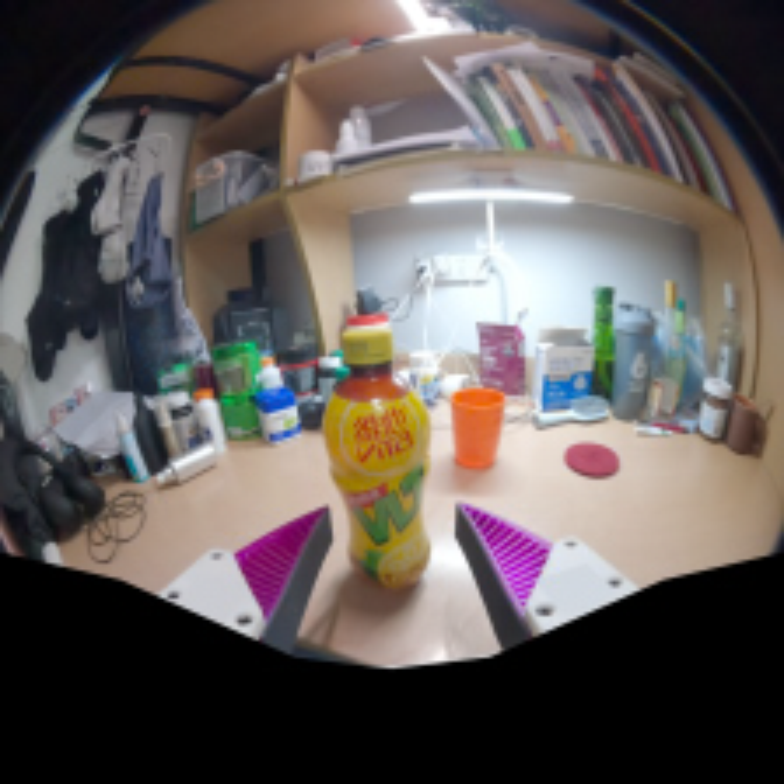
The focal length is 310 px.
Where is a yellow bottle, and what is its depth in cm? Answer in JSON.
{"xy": [379, 449], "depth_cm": 16.4}
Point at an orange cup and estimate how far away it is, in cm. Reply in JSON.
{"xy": [477, 428], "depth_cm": 37.5}
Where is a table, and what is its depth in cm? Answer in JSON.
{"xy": [631, 509], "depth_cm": 25.4}
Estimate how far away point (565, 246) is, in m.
0.647
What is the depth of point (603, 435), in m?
0.434
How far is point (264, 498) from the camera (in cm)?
34.8
